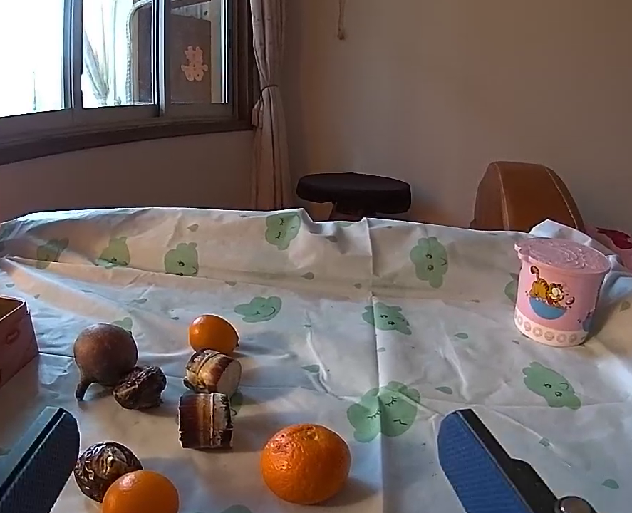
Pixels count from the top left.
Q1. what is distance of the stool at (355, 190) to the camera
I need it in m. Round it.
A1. 2.12

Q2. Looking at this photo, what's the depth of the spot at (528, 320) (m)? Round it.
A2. 0.40

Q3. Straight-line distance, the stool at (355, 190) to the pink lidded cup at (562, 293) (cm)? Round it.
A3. 180

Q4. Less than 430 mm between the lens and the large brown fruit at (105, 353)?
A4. Yes

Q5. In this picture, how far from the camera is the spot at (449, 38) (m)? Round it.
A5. 2.21

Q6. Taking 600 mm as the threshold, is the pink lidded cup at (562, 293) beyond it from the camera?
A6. No

